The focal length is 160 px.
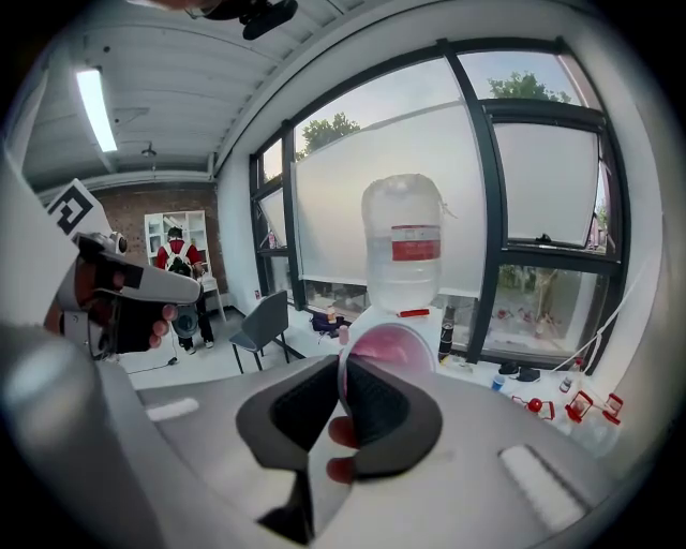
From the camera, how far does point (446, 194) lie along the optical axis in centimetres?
80.3

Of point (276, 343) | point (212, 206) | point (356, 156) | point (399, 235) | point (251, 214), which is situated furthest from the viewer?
point (212, 206)

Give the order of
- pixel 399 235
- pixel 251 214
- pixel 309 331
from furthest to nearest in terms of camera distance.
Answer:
pixel 251 214 > pixel 309 331 > pixel 399 235

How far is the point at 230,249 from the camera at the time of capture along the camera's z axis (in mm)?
2196

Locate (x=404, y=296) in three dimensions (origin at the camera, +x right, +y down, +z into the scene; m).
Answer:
(0.183, 0.067, 0.464)

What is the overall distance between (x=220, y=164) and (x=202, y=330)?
2.591m

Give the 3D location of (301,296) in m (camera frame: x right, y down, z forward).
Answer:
(-0.468, 0.251, 1.769)

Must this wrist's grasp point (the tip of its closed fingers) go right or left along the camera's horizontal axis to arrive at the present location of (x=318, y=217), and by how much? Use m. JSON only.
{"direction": "left", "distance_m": 0.221}

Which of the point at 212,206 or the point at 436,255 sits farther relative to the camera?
the point at 212,206

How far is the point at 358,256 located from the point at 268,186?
1.473m

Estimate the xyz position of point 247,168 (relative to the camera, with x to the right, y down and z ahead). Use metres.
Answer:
(-1.419, -1.550, 1.929)

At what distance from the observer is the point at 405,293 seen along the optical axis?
45.9cm

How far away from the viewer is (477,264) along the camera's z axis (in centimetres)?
77.3

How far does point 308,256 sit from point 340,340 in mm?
897

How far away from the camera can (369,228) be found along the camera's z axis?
0.496 metres

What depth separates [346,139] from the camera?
1.099 metres

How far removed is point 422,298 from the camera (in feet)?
1.513

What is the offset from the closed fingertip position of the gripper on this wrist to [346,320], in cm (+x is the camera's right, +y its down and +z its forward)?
(3.6, 35.7, 130.3)

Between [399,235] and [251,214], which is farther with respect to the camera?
[251,214]

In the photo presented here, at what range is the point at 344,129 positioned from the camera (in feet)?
3.576

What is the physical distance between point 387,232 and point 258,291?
2.333 meters

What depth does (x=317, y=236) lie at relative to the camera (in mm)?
1497

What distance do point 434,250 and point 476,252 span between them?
60.3cm

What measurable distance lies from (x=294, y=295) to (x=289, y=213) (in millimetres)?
882

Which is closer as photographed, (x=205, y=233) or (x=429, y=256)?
(x=429, y=256)

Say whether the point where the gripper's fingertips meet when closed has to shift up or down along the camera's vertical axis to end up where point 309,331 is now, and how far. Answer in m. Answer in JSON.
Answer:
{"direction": "down", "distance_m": 0.448}

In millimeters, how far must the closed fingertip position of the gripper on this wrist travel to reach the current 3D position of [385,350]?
43
